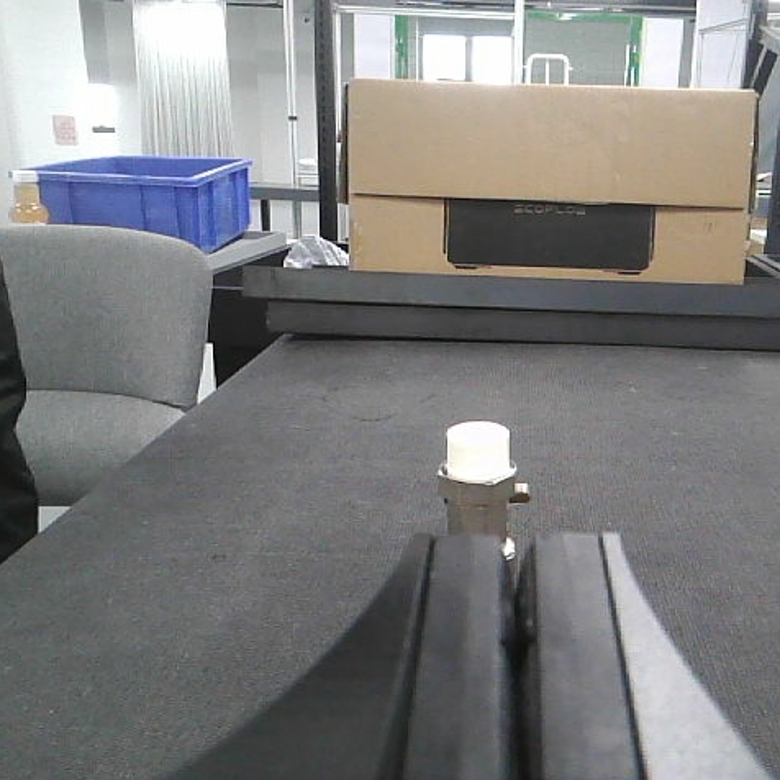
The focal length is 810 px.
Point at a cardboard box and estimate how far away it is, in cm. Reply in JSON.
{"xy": [554, 181], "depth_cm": 87.4}
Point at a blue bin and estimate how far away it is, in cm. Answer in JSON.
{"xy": [194, 200], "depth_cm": 136.4}
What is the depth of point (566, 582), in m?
0.09
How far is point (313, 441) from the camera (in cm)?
63.8
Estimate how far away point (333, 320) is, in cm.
90.4
